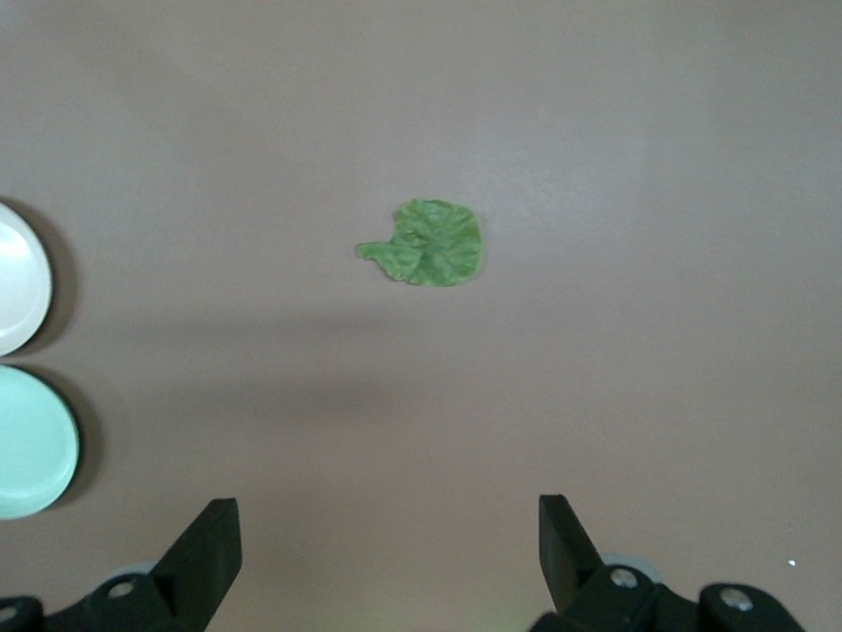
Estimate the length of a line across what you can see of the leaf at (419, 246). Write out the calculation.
Physical size ≈ 9.8 cm
Endpoints: (417, 283), (423, 200)
Size in the image = √((423 − 417)² + (283 − 200)²) = 83 px
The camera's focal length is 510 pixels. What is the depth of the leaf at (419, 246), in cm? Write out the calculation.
Distance = focal length × physical size ÷ size in the image = 510 × 9.8 ÷ 83 = 60.2 cm
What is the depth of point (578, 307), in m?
0.62
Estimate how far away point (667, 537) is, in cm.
65.7
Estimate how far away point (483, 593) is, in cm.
67.2
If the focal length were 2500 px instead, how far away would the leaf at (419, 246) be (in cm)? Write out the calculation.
Distance = focal length × physical size ÷ size in the image = 2500 × 9.8 ÷ 83 = 295.2 cm
